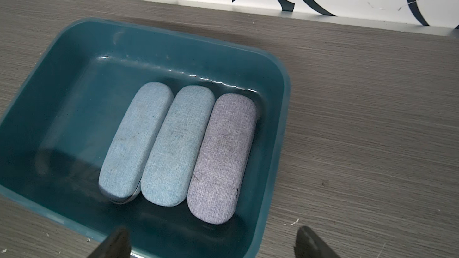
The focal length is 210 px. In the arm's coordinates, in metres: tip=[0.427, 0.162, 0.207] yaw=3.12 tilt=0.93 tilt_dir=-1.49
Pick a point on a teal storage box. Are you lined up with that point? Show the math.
Teal storage box: at (281, 128)
Spot straight below the gripper: (237, 231)
Error right in the image ≈ 0.055 m
Error up in the image ≈ 0.095 m
Image right, in the arm's axes = (cos(yaw), sin(yaw)) = (cos(3.12), sin(3.12)) = (-1.000, 0.022)
Image up, in the arm's axes = (-sin(yaw), cos(yaw)) = (-0.022, -1.000)
Move = error right × image right + error up × image up = 0.055 × (-1.000, 0.022) + 0.095 × (-0.022, -1.000) = (-0.057, -0.094) m
Goal = tip + move = (0.427, 0.162) + (-0.057, -0.094) = (0.370, 0.068) m
Length of the move = √((-0.057)² + (-0.094)²) = 0.110 m
Lined up (within 0.02 m)? 0.110 ≥ 0.02, so no
